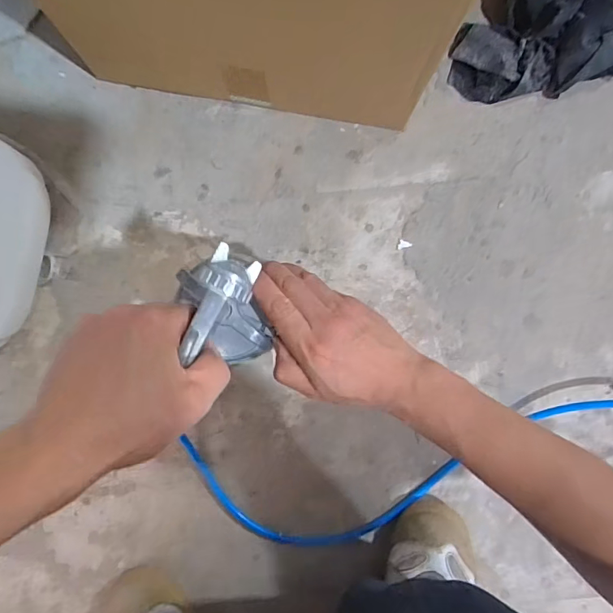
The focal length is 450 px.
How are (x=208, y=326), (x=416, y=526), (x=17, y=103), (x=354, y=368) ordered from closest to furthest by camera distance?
(x=208, y=326), (x=354, y=368), (x=416, y=526), (x=17, y=103)

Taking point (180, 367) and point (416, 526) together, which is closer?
point (180, 367)

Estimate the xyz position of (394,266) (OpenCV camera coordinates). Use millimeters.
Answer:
(103, -46, 536)

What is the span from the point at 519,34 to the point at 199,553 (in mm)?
693

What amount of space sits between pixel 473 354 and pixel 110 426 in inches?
16.66

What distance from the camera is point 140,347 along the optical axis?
0.844 ft

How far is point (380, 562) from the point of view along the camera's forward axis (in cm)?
51.4

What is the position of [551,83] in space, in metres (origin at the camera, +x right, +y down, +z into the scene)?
(0.280, -0.255, 0.538)

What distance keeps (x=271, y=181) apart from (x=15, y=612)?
604mm

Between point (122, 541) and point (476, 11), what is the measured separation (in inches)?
29.42

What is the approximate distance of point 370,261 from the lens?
53.6 centimetres

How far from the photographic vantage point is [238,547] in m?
0.519

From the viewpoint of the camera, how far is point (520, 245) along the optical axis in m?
0.537

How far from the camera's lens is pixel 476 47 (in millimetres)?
529

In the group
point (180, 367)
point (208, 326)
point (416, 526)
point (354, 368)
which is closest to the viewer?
point (180, 367)

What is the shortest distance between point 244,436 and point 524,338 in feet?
1.151

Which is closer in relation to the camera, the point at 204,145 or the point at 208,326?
the point at 208,326

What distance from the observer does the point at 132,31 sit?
1.433 ft

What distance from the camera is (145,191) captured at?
1.740ft

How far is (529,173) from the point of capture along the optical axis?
0.542 meters

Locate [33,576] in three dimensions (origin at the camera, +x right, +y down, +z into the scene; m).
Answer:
(-0.330, 0.326, 0.525)

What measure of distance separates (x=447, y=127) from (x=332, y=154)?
0.453 ft

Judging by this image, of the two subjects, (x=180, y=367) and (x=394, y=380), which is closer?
(x=180, y=367)
